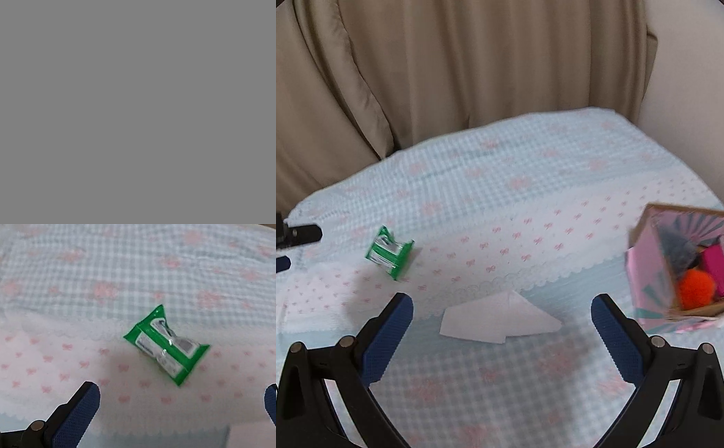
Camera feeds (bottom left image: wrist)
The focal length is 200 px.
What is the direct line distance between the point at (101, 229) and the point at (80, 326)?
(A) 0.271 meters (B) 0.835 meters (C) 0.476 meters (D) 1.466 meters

A

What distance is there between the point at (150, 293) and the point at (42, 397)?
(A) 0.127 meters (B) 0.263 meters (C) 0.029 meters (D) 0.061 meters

B

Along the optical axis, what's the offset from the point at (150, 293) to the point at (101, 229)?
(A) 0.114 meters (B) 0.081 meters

B

